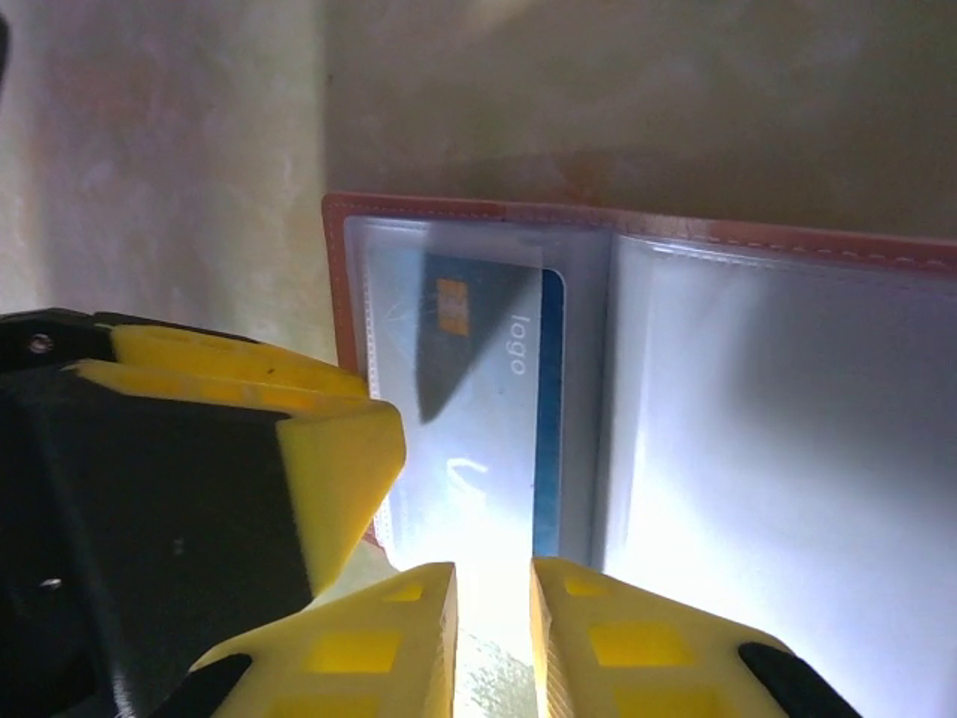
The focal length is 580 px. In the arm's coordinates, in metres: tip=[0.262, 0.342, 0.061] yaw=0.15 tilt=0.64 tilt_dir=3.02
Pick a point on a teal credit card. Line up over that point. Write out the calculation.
Teal credit card: at (494, 391)
Where the gripper would land: (581, 505)
Gap right in the picture: about -0.019 m
Gap up in the picture: about 0.021 m
Picture right, in the arm's axes = (cos(yaw), sin(yaw)) = (cos(0.15), sin(0.15)) = (0.989, 0.149)
Picture up, in the arm's axes = (-sin(yaw), cos(yaw)) = (-0.149, 0.989)
Move = gap right * picture right + gap up * picture up = -0.019 * (0.989, 0.149) + 0.021 * (-0.149, 0.989) = (-0.022, 0.018) m
New position = tip + move = (0.262, 0.342) + (-0.022, 0.018) = (0.240, 0.360) m
Length of the move = sqrt((-0.022)^2 + 0.018^2) = 0.028 m
Lined up already (within 0.02 m)? 0.028 >= 0.02, so no
